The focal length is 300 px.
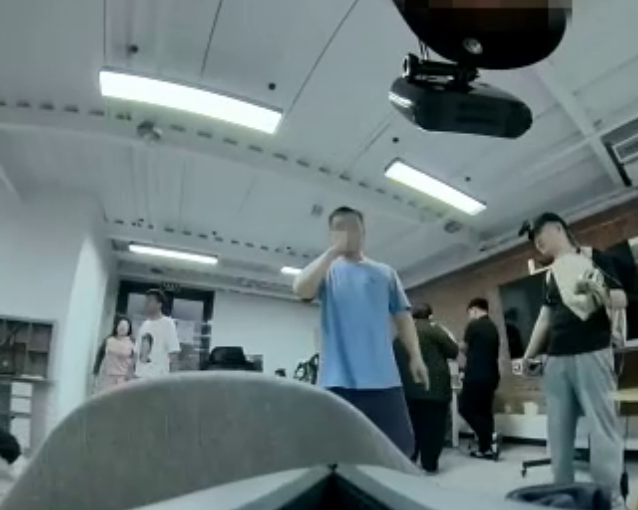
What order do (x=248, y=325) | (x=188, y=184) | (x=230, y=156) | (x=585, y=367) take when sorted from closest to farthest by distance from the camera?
(x=585, y=367), (x=230, y=156), (x=188, y=184), (x=248, y=325)

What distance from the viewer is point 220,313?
4660mm

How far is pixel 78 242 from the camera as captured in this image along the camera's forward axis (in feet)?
9.24

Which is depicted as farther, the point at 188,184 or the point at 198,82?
the point at 188,184

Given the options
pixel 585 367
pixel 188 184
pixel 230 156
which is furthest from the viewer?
pixel 188 184

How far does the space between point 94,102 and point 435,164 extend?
9.831 feet

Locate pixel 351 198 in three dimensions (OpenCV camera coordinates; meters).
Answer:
(0.331, -0.585, 3.086)

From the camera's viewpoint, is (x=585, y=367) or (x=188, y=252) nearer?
(x=585, y=367)

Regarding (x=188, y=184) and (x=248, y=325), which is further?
(x=248, y=325)

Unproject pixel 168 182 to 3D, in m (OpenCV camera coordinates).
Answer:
(-1.601, -0.822, 3.087)

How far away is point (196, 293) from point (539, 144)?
5021mm

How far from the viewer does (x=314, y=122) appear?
244.5 centimetres

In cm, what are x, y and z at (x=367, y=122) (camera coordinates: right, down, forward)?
(39.0, -109.6, 242.4)

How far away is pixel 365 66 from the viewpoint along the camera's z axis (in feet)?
6.44

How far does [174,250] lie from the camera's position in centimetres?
371.1

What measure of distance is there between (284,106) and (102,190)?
7.773 ft

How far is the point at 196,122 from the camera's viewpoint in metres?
2.39

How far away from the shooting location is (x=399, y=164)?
235.0 centimetres

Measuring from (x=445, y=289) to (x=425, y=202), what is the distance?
5.277 ft

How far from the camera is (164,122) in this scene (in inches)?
92.49

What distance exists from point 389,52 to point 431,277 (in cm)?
338.3

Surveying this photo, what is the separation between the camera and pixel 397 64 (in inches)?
75.87

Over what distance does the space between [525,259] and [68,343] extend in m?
5.23
